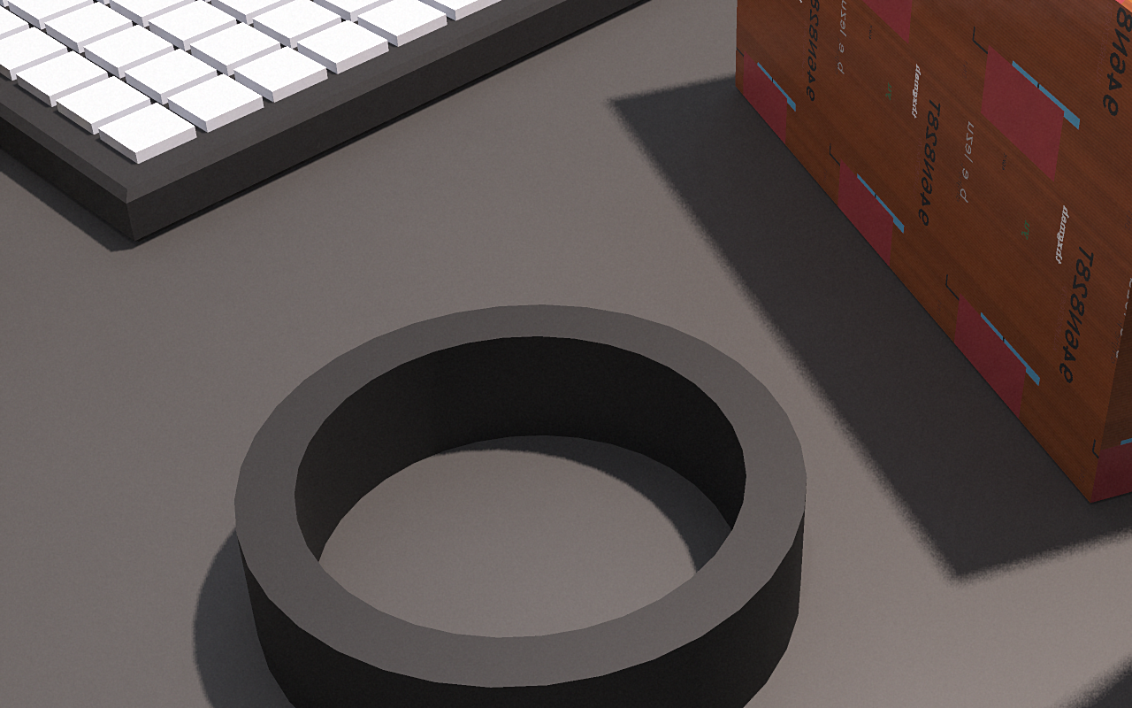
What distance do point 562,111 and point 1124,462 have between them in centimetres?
17.9

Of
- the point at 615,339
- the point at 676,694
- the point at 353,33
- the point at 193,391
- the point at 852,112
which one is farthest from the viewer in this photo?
the point at 353,33

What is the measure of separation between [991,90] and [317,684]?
159mm

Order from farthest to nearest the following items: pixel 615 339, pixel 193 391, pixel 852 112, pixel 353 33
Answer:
pixel 353 33 > pixel 852 112 > pixel 193 391 > pixel 615 339

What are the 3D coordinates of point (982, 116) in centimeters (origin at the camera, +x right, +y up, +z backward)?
(7.7, 4.4, -33.0)

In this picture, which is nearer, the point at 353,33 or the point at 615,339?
the point at 615,339

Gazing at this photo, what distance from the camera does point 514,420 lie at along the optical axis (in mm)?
344

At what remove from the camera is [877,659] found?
0.297m

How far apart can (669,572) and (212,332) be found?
0.392 feet

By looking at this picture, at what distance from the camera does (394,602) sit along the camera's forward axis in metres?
0.312

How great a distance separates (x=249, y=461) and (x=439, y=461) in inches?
1.82

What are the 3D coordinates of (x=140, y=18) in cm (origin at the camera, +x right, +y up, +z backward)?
(-10.9, 8.6, -45.9)

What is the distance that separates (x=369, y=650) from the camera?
0.270m

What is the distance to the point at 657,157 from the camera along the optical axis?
0.426 m

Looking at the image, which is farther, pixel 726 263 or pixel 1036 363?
pixel 726 263

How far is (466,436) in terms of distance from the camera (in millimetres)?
344

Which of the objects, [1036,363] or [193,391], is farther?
[193,391]

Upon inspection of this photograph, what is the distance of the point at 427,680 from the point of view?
0.265m

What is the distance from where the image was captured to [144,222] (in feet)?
1.320

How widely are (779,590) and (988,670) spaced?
39 mm

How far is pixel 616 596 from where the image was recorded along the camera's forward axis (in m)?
0.311

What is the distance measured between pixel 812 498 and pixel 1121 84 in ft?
0.306

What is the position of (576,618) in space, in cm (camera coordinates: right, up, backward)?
(0.2, -4.5, -30.7)
